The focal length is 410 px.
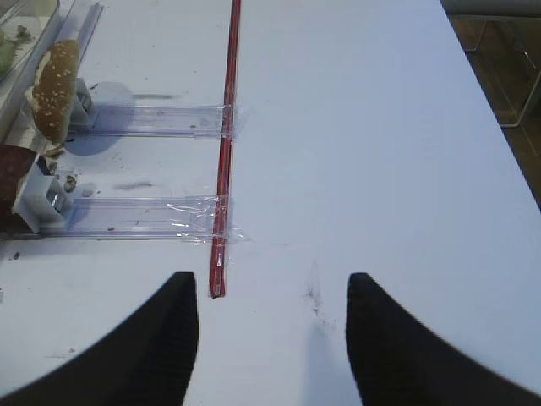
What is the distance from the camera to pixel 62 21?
482mm

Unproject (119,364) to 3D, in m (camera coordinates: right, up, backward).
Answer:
(-0.027, -0.031, -0.074)

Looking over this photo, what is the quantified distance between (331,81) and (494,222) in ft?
0.69

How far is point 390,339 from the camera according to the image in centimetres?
8.3

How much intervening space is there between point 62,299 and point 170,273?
7.5cm

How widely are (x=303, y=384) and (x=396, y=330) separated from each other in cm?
20.3

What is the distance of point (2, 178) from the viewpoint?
11.07 inches

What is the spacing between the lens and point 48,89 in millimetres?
313

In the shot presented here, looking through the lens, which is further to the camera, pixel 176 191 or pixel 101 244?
pixel 176 191

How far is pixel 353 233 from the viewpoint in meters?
0.33

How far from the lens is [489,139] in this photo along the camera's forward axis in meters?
0.40

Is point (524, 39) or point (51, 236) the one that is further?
point (524, 39)

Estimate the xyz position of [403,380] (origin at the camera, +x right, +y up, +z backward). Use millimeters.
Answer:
(23, -34, -74)

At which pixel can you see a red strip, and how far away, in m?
(225, 152), 0.378 m

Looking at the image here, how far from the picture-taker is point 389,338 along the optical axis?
0.08m

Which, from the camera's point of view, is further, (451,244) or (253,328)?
(451,244)

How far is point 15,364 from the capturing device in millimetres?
265

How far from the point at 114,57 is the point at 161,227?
227mm
